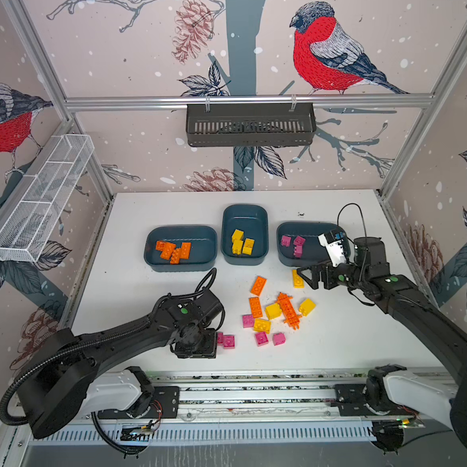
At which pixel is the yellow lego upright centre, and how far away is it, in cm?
(249, 244), 105.8 cm
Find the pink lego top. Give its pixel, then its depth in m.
(299, 241), 1.064 m
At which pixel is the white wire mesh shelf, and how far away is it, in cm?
(41, 194), 81.2 cm
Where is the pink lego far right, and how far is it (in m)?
(279, 338), 0.839 m
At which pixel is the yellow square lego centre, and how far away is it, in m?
(272, 311), 0.893 m
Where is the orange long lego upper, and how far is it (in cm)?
(259, 283), 96.8 cm
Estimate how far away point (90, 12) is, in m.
0.797
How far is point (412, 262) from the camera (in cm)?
107.9
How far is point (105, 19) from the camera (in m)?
0.811
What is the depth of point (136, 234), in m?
1.092
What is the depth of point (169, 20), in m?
0.820
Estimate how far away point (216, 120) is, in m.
0.981
